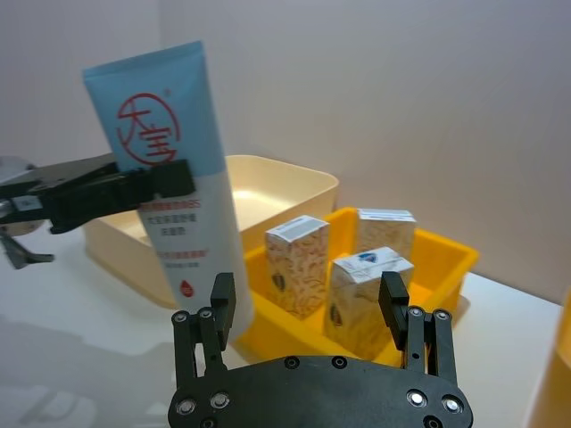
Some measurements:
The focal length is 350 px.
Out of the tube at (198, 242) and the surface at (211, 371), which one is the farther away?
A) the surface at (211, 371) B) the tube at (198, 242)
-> B
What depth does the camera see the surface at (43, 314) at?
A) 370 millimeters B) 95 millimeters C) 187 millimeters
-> A
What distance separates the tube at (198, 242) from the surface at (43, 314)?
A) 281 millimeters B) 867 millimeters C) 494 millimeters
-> A
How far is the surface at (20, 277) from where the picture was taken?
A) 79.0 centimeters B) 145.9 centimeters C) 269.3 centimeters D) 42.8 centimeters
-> D
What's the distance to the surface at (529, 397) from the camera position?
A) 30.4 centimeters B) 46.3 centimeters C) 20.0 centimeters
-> A
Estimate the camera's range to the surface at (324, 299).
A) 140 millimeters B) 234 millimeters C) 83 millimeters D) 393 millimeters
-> D
